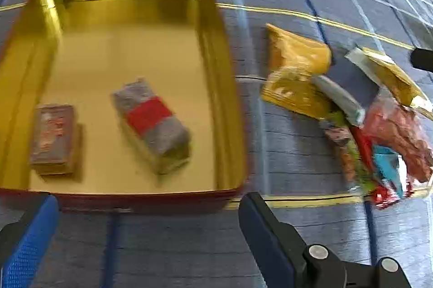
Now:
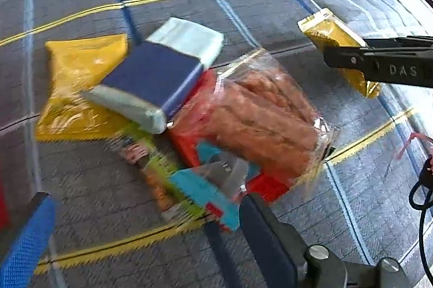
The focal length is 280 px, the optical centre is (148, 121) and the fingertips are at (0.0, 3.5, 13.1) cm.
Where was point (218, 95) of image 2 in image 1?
[390, 114]
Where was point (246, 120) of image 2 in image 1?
[404, 136]
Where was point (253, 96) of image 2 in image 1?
[409, 122]
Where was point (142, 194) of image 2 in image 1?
[333, 166]
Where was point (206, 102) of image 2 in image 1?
[383, 115]
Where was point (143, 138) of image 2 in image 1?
[344, 125]
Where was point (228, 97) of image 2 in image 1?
[396, 116]
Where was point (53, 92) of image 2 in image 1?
[281, 65]
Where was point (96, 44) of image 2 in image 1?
[309, 43]
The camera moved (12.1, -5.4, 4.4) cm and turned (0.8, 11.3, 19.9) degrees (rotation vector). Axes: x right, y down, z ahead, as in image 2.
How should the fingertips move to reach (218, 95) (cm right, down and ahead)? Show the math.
Match in image 1: (390, 114)
Lens distortion: too large to triangulate
Estimated depth: about 17.8 cm
Right of the camera: about 4.6 cm
Down from the camera: about -1.7 cm
From the fingertips = (right, down, depth) - fingertips = (4.6, -1.7, 17.8) - (0.0, 3.5, 13.1) = (4.6, -5.2, 4.7) cm
Between the fingers? no
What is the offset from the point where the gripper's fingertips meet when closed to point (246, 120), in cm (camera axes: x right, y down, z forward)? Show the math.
Match in image 1: (404, 136)
Lens distortion: too large to triangulate
Estimated depth: about 16.4 cm
Right of the camera: about 6.0 cm
Down from the camera: about -0.1 cm
From the fingertips = (right, down, depth) - fingertips = (6.0, -0.1, 16.4) - (0.0, 3.5, 13.1) = (6.0, -3.6, 3.3) cm
Between the fingers? no
